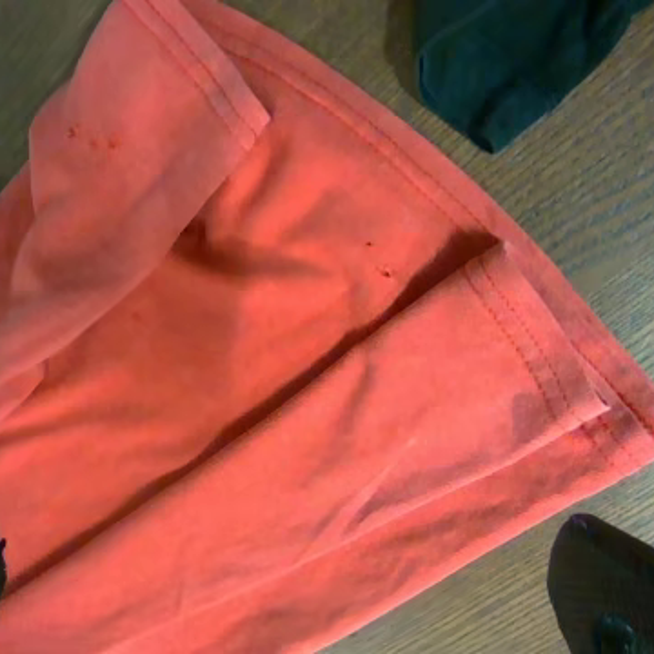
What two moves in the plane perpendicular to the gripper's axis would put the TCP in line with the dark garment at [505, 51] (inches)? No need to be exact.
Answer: Right: 3 in, up: 3 in.
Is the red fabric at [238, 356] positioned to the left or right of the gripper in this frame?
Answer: Left.
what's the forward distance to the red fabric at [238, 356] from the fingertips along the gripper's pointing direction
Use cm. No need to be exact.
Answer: 14 cm.
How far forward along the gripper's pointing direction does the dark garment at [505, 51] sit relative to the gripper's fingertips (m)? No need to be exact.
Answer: 0.14 m.
